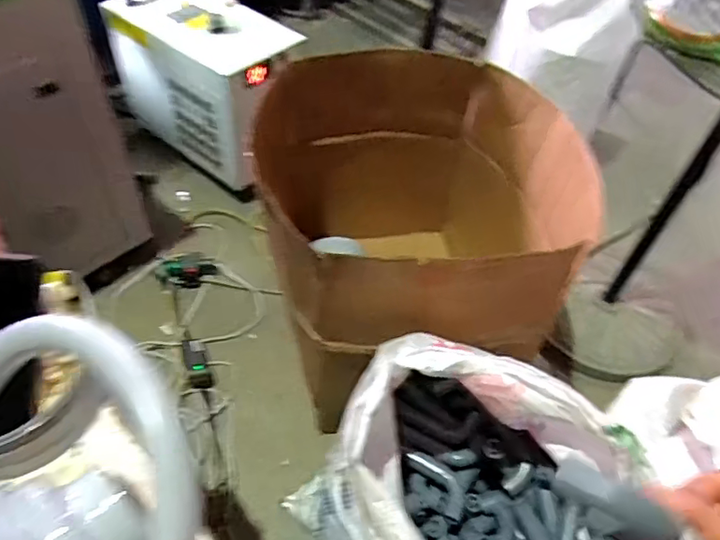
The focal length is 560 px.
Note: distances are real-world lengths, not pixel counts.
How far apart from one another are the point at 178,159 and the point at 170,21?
1.315 ft

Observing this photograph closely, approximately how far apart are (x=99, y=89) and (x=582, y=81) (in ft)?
4.157

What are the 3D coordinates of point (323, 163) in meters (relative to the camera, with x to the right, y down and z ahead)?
(-0.101, -0.292, 1.523)

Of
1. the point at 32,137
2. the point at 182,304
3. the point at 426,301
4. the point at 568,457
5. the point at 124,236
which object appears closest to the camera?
the point at 568,457

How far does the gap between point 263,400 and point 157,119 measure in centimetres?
90.7

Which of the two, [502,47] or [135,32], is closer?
[135,32]

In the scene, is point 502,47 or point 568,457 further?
point 502,47

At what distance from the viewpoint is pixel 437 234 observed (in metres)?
1.586

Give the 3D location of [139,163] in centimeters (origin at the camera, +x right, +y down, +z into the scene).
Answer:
(-67.7, -32.6, 171.7)

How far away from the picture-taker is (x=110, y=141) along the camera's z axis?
1.193m

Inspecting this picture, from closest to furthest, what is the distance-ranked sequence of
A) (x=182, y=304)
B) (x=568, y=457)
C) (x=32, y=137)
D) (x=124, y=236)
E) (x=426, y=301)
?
(x=568, y=457), (x=426, y=301), (x=32, y=137), (x=124, y=236), (x=182, y=304)

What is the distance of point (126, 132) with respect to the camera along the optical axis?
1.744m

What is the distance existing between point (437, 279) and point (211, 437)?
63.1 cm

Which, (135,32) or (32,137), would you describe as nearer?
(32,137)

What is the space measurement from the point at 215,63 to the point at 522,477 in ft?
3.742

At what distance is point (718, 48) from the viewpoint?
2.117 metres

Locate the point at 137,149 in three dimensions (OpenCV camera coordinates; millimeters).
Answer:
(-692, -374, 1739)

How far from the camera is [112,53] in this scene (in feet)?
5.218

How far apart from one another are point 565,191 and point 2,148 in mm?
1114

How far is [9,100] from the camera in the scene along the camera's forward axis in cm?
105.9

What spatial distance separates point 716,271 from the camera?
1.726 m

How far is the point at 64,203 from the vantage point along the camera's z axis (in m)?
1.205

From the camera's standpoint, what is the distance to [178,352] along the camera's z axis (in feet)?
4.250
